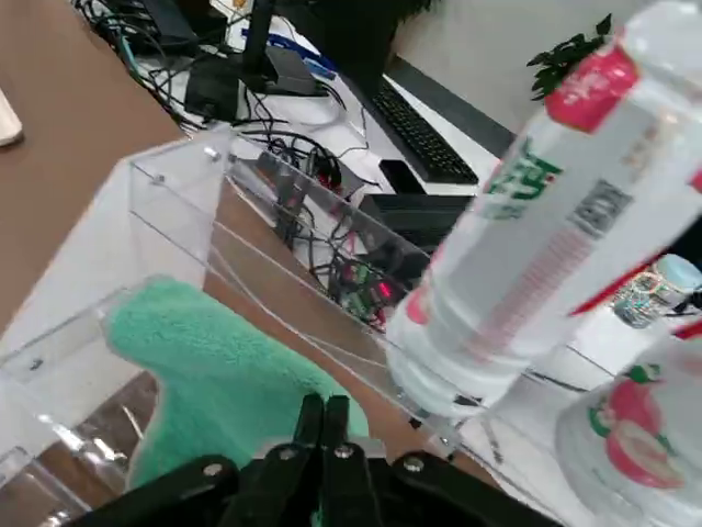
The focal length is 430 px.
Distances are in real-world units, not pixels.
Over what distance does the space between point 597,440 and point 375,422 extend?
0.797 ft

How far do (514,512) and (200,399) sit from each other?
0.118 m

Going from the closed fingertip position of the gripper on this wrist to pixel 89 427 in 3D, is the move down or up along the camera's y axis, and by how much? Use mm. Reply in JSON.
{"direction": "down", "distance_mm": 68}

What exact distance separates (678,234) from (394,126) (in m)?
0.795

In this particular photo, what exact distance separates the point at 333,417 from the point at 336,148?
0.687m

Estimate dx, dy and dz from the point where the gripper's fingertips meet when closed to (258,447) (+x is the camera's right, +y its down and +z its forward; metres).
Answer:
(-0.027, 0.013, 0.002)

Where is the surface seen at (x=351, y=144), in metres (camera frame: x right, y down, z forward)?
(-0.002, -0.228, 0.799)

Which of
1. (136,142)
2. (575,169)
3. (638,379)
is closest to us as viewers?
(575,169)

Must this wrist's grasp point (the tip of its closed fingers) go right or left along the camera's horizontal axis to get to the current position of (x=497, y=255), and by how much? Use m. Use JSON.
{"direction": "right", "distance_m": 0.060}

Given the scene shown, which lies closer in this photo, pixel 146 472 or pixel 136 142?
pixel 146 472

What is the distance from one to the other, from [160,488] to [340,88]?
3.276 ft

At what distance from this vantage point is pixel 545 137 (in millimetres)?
132

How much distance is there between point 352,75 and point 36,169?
0.522m

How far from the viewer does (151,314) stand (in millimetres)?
163

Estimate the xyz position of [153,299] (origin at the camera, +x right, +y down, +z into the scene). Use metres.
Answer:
(-0.079, 0.013, 0.168)

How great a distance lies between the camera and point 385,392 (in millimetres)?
201

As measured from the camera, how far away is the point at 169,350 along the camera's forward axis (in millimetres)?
159

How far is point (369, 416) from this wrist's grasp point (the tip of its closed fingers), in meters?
0.264

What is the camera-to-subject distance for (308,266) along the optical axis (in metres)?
0.528

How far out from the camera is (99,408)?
1.080ft

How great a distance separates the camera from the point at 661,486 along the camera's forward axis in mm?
165

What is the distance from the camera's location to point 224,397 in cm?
15.9

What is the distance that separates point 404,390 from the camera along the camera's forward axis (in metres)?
0.197

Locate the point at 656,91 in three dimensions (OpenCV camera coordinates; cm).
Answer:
(8.0, -4.6, 11.1)

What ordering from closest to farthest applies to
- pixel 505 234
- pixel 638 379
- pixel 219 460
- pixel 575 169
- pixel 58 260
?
pixel 219 460 → pixel 575 169 → pixel 505 234 → pixel 638 379 → pixel 58 260

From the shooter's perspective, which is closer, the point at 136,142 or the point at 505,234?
the point at 505,234

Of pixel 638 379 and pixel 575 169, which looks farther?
pixel 638 379
